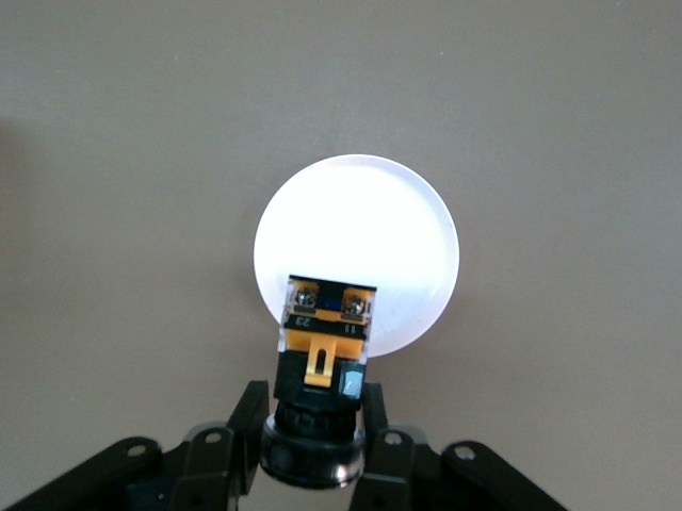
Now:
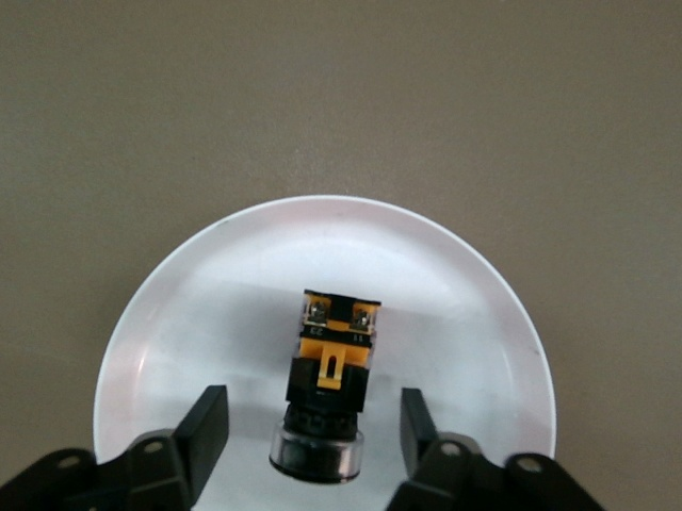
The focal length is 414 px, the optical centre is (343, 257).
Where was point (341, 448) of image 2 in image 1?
moved
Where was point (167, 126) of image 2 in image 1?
[276, 120]
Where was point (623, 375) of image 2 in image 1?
[497, 238]
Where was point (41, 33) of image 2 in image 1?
[212, 75]
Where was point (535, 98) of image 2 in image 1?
[456, 103]
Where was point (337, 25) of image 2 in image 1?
[358, 67]
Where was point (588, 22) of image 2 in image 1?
[483, 63]
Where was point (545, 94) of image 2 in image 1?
[461, 100]
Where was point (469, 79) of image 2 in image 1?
[423, 94]
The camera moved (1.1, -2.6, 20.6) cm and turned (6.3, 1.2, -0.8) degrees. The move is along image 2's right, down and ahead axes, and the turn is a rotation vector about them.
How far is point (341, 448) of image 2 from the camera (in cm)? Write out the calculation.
Match in image 1: it moved, so can't triangulate
Depth by eye ≈ 14.2 cm
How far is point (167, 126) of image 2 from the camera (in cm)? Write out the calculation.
Match in image 1: (276, 120)
Lens distortion: small
Corrected for the turn = (276, 120) rotated by (-6.3, -1.2, 0.8) degrees = (271, 168)
Shift in x = 271 - 167 = 104 px
Pixels from centre = 271 - 343 = -72 px
Depth = (focal length · move right - pixels from centre · move ahead) / shift = (414 · 1.1 - (-72) · 20.6) / 104 = (455.4 - (-1483.2)) / 104 = 1938.6 / 104 = 18.6 cm
